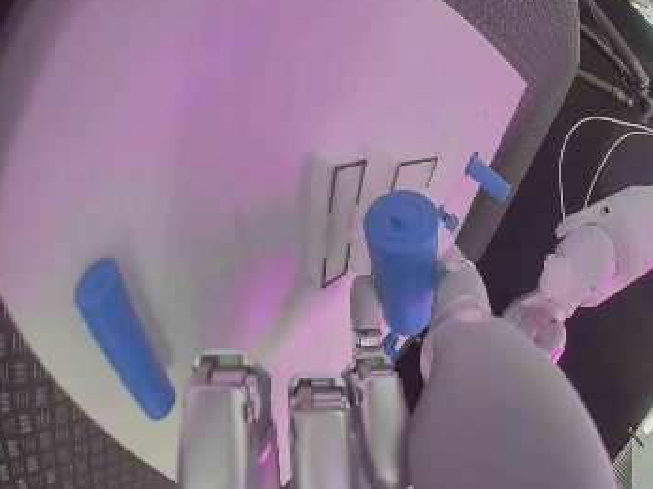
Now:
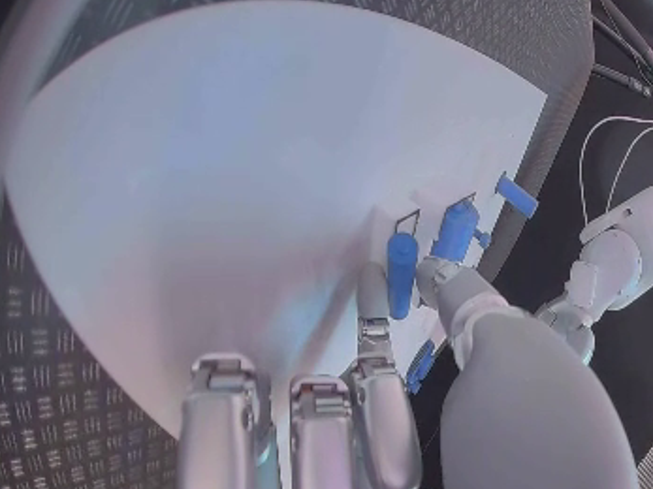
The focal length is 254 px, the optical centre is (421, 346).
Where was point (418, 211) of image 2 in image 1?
[365, 162]
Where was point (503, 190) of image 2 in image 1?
[475, 174]
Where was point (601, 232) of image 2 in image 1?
[577, 227]
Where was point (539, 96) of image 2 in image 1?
[518, 81]
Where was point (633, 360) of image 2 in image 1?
[605, 362]
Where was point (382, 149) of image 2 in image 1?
[324, 86]
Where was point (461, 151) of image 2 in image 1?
[425, 113]
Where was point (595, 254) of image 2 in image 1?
[570, 249]
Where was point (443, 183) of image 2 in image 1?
[401, 142]
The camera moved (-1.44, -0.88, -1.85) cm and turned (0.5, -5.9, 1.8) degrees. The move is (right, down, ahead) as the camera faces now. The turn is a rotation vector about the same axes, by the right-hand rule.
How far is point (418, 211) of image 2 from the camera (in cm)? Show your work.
Same point in image 1: (365, 162)
Lens distortion: too large to triangulate
Estimated depth ~ 12.1 cm
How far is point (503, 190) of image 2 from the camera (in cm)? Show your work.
Same point in image 1: (475, 174)
Lens distortion: too large to triangulate
Estimated depth ~ 22.4 cm
